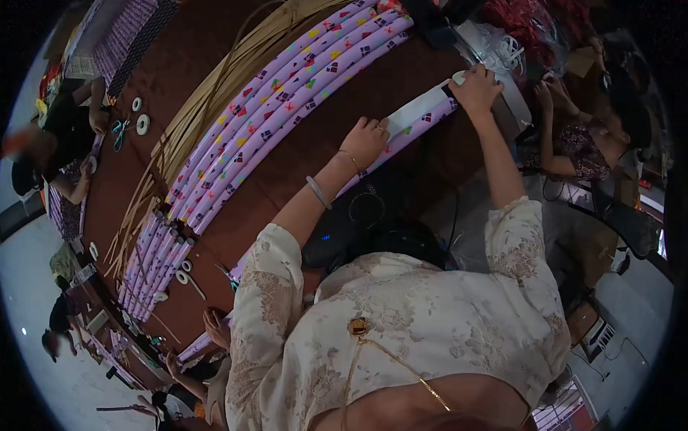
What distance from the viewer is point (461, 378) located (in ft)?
0.432

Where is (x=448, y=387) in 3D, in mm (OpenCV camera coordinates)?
(88, 142, 130)

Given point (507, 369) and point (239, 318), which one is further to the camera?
point (239, 318)

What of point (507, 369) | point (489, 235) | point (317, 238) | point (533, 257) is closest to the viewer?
point (507, 369)

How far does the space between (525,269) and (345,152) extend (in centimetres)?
33.5

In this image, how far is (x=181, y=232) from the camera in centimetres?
52.4

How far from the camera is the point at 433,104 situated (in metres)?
0.421

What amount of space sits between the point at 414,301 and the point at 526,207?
0.237 metres

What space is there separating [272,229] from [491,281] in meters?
0.298

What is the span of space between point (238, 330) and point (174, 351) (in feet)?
3.384

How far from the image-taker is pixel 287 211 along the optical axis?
13.25 inches

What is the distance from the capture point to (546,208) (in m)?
1.358

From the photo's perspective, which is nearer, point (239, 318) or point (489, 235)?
point (239, 318)

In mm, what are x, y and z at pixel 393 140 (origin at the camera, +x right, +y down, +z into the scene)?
(103, -157, 443)

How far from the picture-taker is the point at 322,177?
14.26 inches

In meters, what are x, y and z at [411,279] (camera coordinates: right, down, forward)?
(0.082, 0.077, 0.256)

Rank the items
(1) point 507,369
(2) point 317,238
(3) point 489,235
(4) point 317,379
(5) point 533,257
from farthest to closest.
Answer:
(2) point 317,238
(3) point 489,235
(5) point 533,257
(4) point 317,379
(1) point 507,369

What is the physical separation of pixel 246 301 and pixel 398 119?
442 mm

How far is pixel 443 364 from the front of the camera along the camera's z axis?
0.492 ft

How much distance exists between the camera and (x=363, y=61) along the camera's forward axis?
1.238 ft

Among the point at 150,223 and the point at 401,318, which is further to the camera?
the point at 150,223

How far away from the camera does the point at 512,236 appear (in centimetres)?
25.0

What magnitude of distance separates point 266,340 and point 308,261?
11.28 inches
